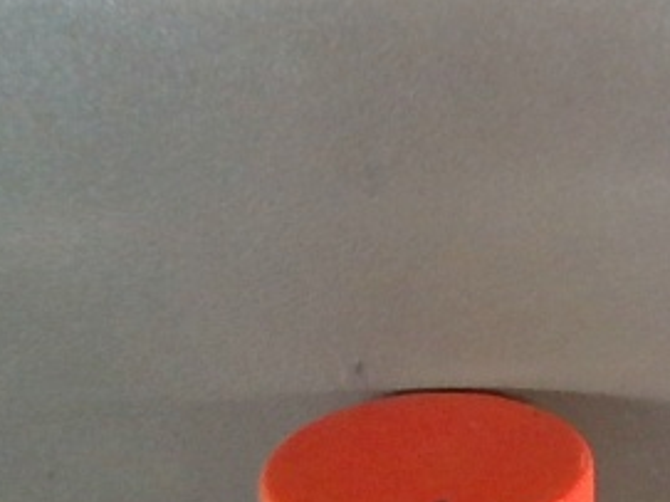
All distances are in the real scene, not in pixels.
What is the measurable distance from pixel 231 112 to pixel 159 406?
51 mm

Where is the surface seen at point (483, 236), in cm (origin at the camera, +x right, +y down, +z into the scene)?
(2.3, -0.2, 14.4)

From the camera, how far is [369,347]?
15.4 cm

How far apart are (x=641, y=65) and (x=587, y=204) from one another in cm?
2.2

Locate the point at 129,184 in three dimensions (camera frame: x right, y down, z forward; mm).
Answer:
(-31, -10, 155)

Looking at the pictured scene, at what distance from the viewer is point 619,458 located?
0.150 meters

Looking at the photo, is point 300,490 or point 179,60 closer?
point 300,490

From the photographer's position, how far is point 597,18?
13.2cm

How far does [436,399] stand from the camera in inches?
5.60

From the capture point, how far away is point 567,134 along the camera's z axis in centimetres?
13.7

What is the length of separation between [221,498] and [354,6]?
0.085 m

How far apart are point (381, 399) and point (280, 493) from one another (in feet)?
0.092

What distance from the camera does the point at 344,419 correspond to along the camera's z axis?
0.138m

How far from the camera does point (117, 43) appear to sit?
14.9cm

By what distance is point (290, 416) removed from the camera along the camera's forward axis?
0.160m

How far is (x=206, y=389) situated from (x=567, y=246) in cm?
6.4

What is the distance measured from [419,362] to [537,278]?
24 mm

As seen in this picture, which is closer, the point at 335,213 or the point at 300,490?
the point at 300,490

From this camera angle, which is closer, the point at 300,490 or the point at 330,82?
the point at 300,490

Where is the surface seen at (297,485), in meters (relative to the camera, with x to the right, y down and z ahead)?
(-0.004, 0.030, 0.124)

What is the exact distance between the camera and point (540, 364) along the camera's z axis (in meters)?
0.148
